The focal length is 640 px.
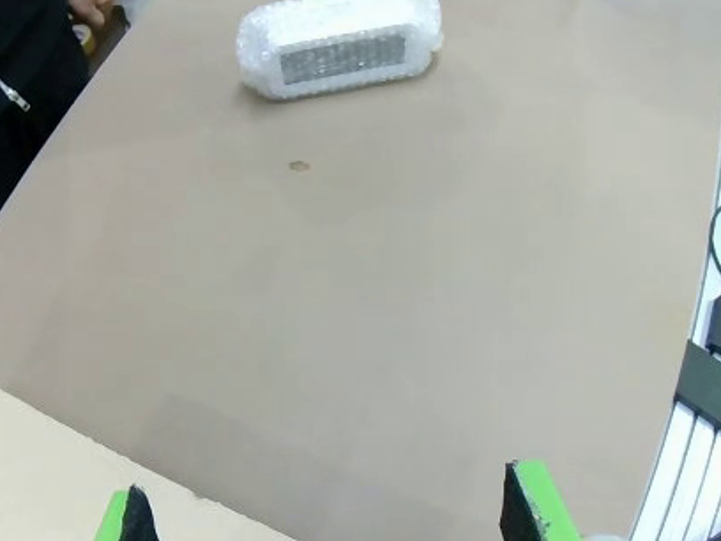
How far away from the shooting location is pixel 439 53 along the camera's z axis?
0.588 meters

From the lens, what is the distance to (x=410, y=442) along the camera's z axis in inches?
17.71

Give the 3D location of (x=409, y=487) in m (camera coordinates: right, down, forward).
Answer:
(0.036, 0.153, 0.438)

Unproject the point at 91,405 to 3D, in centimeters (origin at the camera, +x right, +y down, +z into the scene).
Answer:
(-20.7, 10.4, 45.6)

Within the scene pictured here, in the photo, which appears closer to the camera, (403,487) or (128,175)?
(403,487)

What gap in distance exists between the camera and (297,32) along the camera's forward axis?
0.500 metres

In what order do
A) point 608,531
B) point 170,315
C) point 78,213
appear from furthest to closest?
point 78,213 → point 170,315 → point 608,531

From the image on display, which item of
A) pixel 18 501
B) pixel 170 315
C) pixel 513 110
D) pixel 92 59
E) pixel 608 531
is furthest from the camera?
pixel 92 59

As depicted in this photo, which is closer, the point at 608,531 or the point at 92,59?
the point at 608,531

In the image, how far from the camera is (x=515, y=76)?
578mm

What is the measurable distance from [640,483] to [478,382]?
0.151m

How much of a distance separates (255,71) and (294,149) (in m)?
0.075

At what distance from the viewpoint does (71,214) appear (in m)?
0.522

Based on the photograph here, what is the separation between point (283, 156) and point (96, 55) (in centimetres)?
154.5

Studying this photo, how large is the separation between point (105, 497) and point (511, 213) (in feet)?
1.236

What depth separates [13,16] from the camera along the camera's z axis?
563mm

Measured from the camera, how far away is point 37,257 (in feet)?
1.660

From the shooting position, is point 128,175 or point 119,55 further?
point 119,55

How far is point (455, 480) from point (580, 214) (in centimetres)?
24.4

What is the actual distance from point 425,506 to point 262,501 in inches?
4.58

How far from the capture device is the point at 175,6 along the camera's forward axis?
2.027 feet

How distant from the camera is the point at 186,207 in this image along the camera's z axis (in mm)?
523

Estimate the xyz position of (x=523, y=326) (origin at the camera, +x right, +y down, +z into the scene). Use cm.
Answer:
(12.7, 4.2, 48.5)
